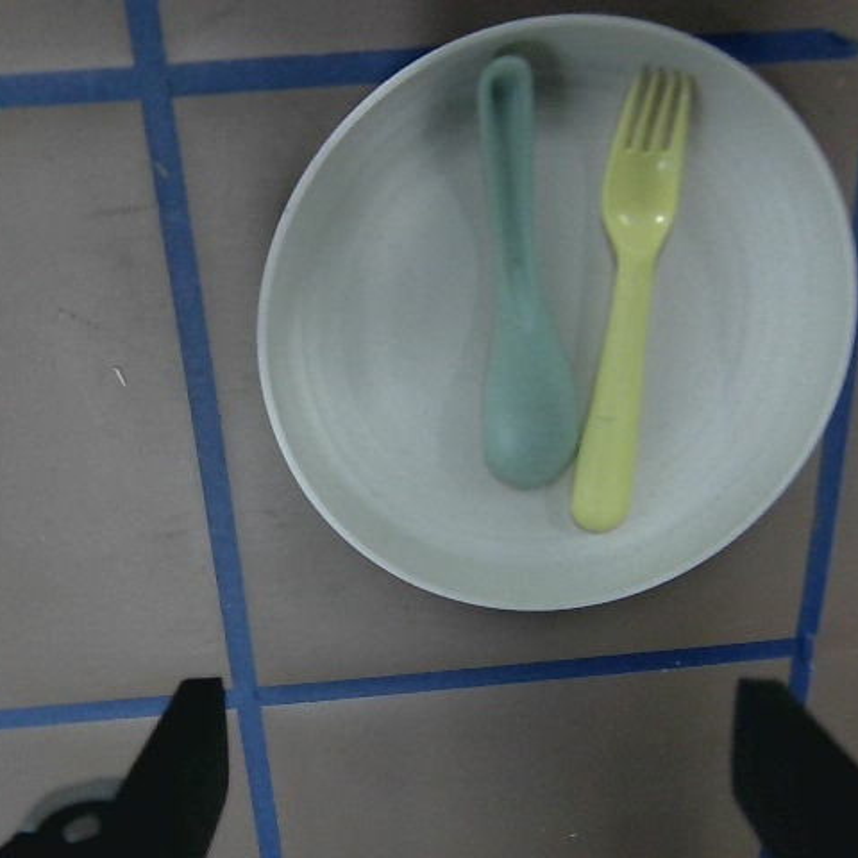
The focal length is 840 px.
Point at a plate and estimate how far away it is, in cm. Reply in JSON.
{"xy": [374, 326], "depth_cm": 29.8}
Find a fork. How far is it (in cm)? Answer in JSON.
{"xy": [647, 151], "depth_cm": 26.8}
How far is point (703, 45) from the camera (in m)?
0.25
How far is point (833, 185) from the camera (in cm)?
26.8
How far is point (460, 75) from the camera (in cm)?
25.5
